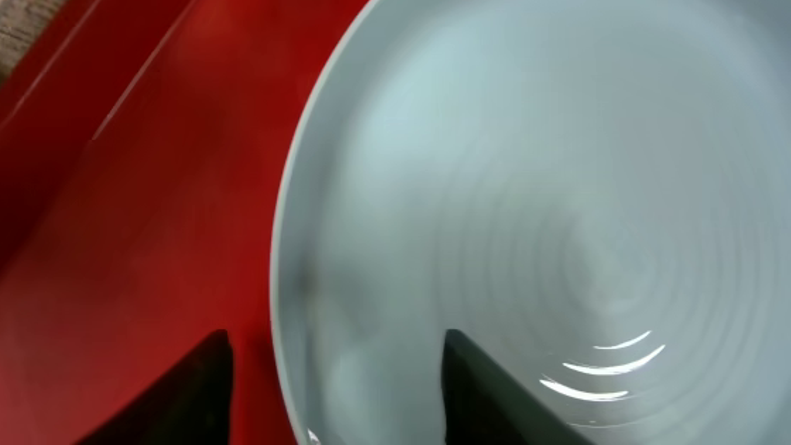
In the wrist camera frame, the gripper points at the red tray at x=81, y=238 by going up.
The along-axis distance from the fingertips to the red tray works out to 2.0 cm.
In the left-right direction, the red tray is displaced from the claw by 6.0 cm to the left.
